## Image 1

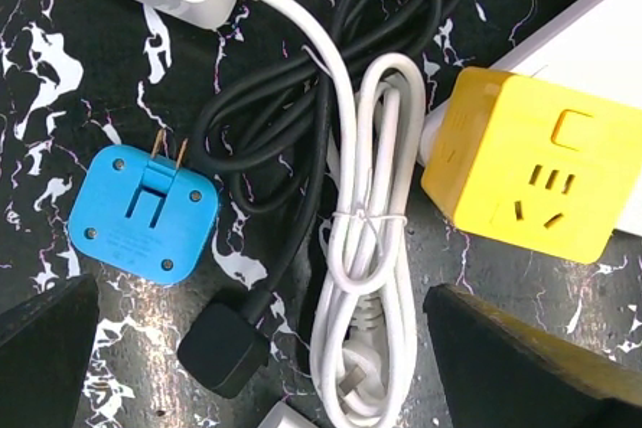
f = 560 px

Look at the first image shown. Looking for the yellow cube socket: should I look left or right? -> right
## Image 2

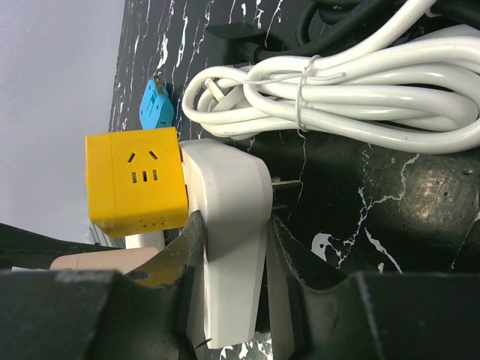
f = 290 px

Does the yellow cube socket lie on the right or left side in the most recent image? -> left
